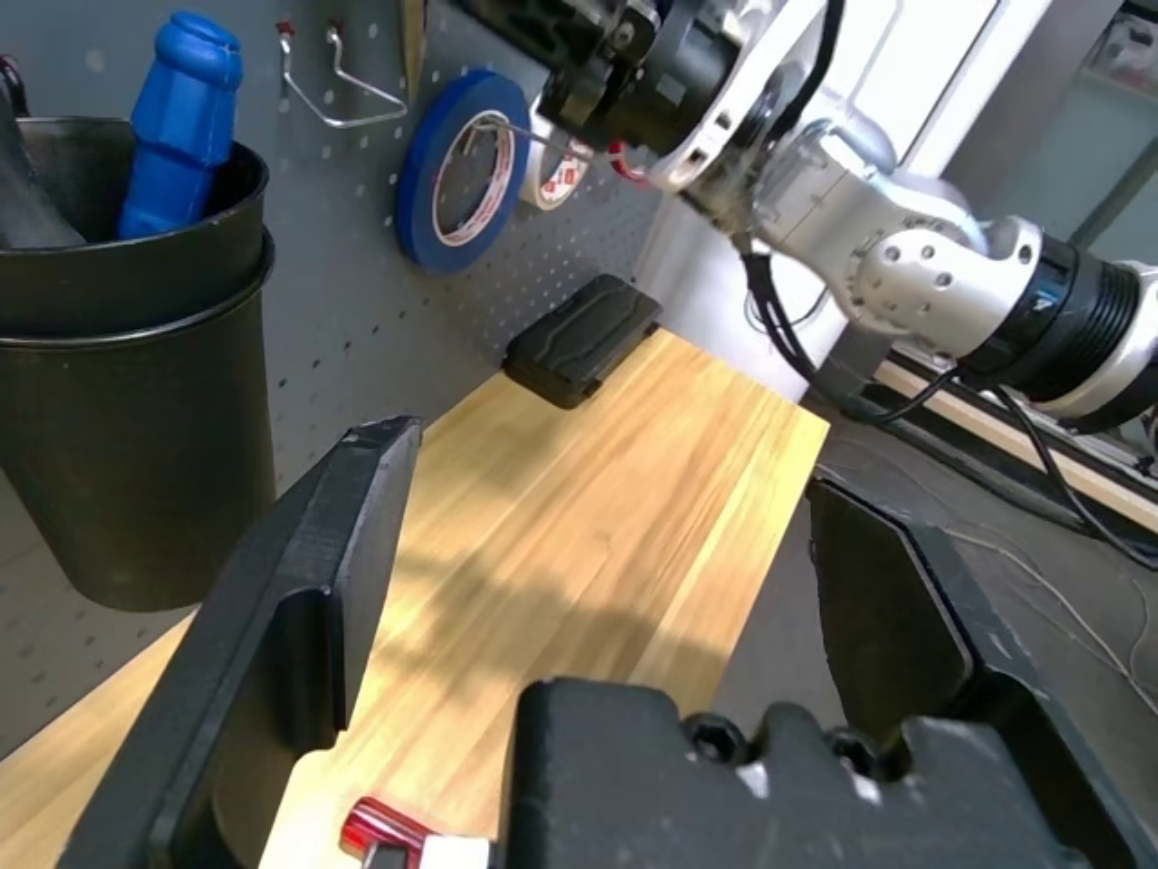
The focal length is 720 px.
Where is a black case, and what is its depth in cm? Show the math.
Position in the image: (561, 357)
Opposite edges: (555, 311), (612, 368)
Size in pixels = √((612 - 555)² + (368 - 311)²) = 81 px
True size ≈ 7.8 cm
Depth = focal length · true size / size in pixels = 720 · 7.8 / 81 = 69.3 cm
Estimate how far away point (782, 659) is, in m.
1.25
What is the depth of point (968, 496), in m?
1.84
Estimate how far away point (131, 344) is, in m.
0.16
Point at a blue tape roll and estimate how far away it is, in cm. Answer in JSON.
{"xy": [480, 95], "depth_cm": 37.1}
